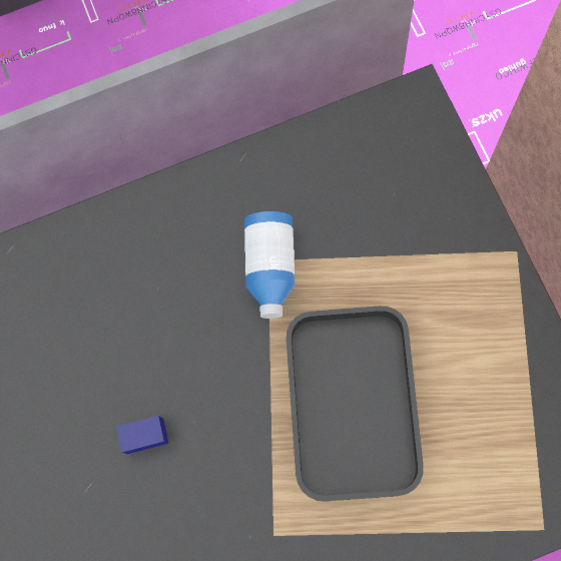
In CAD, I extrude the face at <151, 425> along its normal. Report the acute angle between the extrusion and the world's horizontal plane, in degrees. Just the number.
90

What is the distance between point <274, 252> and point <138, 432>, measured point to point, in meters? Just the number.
0.29

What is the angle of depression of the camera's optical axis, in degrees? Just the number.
75

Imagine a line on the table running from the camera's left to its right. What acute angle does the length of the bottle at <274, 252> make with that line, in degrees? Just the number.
88

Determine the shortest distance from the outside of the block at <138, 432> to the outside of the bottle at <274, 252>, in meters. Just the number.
0.19

